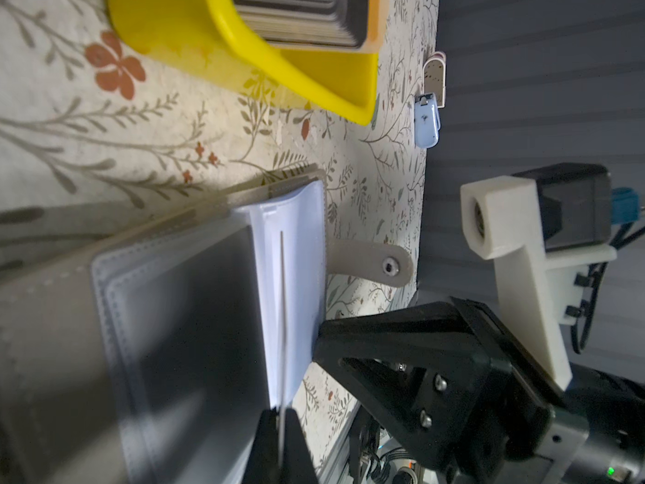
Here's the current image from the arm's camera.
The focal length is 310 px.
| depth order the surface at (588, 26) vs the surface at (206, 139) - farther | the surface at (588, 26) |
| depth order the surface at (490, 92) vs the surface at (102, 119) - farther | the surface at (490, 92) |
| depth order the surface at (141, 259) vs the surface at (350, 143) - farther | the surface at (350, 143) |
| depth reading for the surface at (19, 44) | 5.3 cm |
